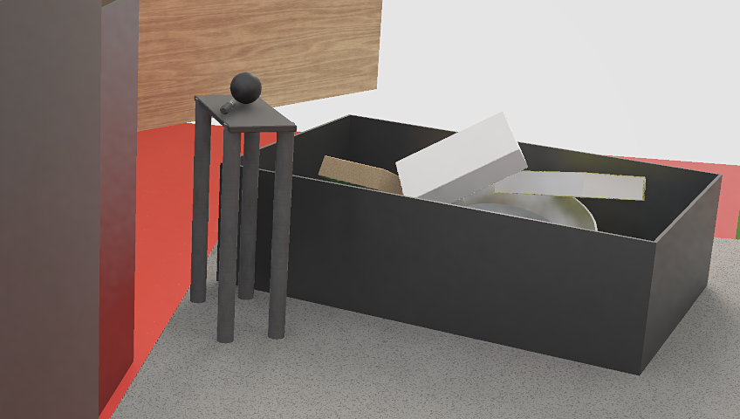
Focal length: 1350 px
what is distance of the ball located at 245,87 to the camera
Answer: The ball located at 245,87 sits about 1.69 meters away.
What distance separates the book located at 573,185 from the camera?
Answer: Maybe 1.82 meters.
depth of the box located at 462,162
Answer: About 1.83 meters from the camera.
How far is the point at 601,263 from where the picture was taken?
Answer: About 1.64 meters.
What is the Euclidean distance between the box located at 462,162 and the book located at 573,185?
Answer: My estimate is 0.15 meters.
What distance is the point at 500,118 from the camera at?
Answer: The depth is 1.88 meters.
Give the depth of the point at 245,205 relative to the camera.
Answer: It's roughly 1.78 meters from the lens.
